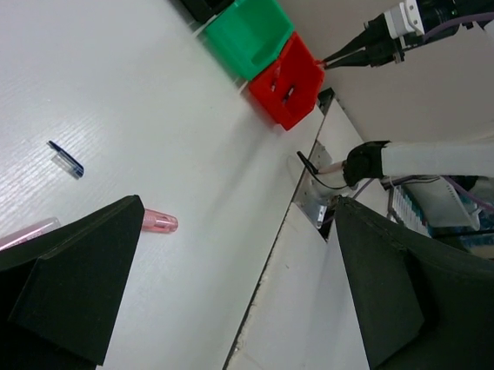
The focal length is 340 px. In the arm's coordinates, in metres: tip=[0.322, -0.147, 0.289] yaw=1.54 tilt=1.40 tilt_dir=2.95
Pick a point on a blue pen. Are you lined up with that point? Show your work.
Blue pen: at (72, 163)
Going straight down, the gripper lands at: (53, 276)
Offset right in the image ≈ -0.009 m (as if seen from straight overhead; perspective puts the point's pixel right of the landing spot)
Offset up in the image ≈ 0.122 m
Image right, in the arm's axes = (cos(yaw), sin(yaw)) = (cos(1.54), sin(1.54)) = (0.031, 1.000)
Image up, in the arm's axes = (-sin(yaw), cos(yaw)) = (-1.000, 0.031)
Move = offset right × image right + offset up × image up = -0.009 × (0.031, 1.000) + 0.122 × (-1.000, 0.031) = (-0.122, -0.005) m
New position = tip + move = (0.322, -0.147) + (-0.122, -0.005) = (0.200, -0.152) m
Distance to move = √((-0.122)² + (-0.005)²) = 0.122 m
Lined up (within 0.02 m)? 0.122 ≥ 0.02, so no
